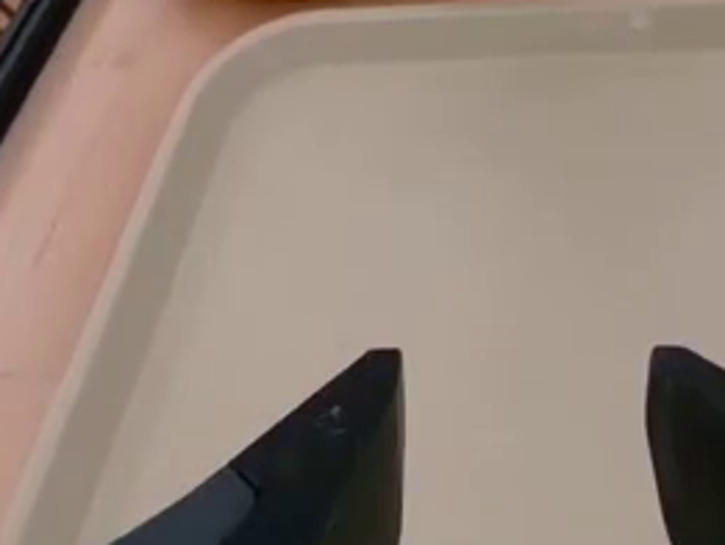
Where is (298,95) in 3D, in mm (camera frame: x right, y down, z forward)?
(-33, -96, 490)

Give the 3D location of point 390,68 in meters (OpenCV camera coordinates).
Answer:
(0.016, -0.110, 0.481)

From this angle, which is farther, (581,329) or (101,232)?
(101,232)

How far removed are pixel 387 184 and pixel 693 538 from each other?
35.6 cm

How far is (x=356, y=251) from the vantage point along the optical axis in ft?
1.383

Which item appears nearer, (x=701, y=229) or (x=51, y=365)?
(x=701, y=229)

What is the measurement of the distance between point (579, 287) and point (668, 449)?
0.286 m

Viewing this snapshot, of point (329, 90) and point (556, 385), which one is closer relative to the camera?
point (556, 385)

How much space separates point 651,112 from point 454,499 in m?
0.204

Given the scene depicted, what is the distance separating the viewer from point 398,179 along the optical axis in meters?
0.438

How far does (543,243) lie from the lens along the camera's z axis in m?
0.393

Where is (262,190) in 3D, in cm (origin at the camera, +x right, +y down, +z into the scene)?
(-4.9, -4.2, 46.1)

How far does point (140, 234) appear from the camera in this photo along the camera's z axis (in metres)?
0.435

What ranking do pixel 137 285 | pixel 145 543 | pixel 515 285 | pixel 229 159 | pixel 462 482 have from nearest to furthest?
pixel 145 543
pixel 462 482
pixel 515 285
pixel 137 285
pixel 229 159

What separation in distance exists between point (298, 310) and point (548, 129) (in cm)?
14.7

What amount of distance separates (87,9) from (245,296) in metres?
0.281

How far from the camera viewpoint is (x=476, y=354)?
373 millimetres

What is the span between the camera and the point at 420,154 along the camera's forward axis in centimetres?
44.2

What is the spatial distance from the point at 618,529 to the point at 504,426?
5.9 cm

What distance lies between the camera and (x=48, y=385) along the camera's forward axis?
1.432 ft

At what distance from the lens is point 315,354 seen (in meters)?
0.397

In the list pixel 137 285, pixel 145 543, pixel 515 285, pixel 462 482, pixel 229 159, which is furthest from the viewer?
pixel 229 159

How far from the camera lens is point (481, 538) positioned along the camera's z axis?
1.086 feet
